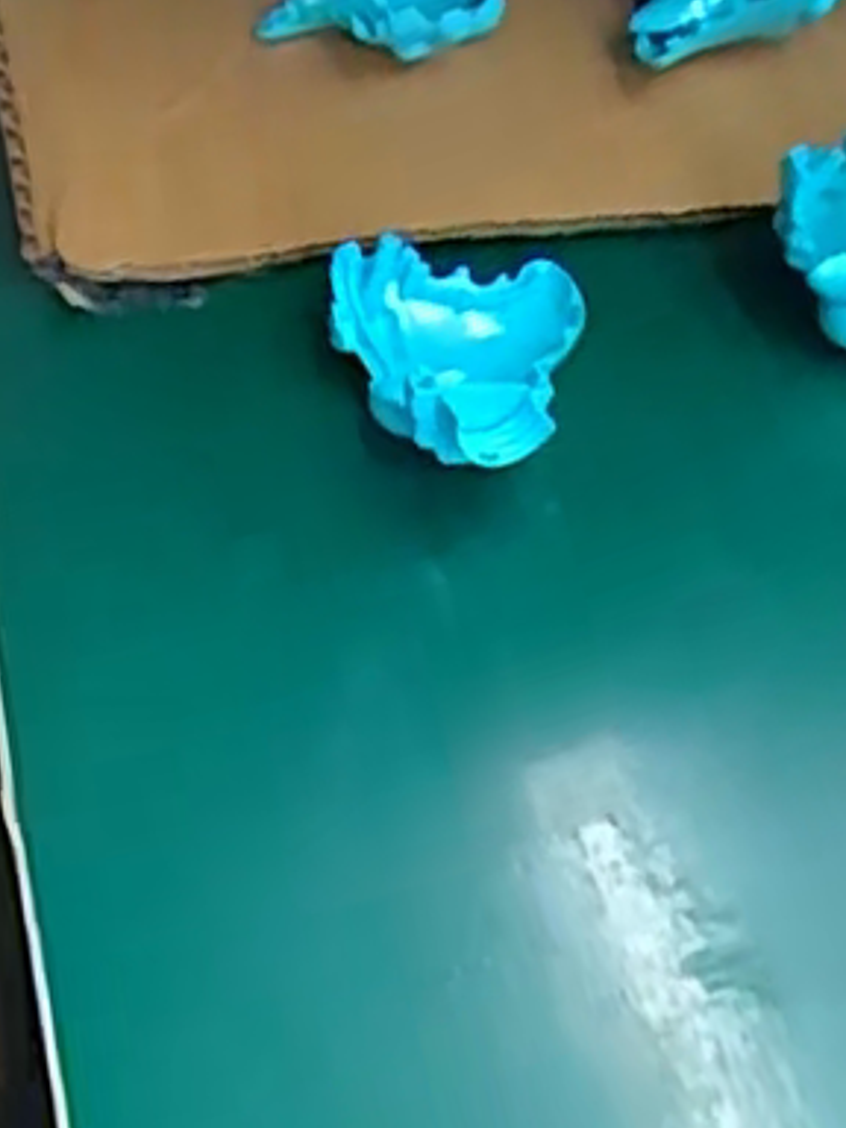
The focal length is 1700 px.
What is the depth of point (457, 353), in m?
0.346
